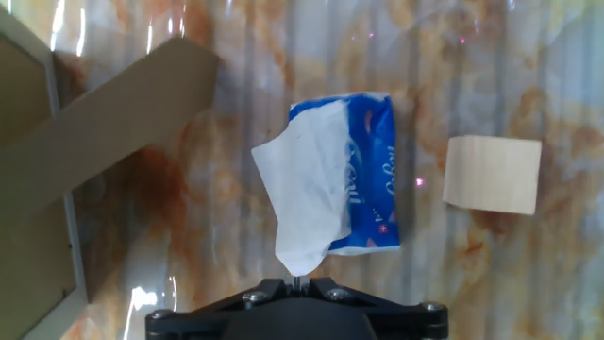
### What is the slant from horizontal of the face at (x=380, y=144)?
7 deg

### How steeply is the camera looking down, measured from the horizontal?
87 deg

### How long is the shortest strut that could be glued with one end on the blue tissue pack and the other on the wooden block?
4.6 centimetres

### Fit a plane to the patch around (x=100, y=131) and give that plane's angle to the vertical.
15 deg

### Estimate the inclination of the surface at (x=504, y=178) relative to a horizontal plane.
1 deg

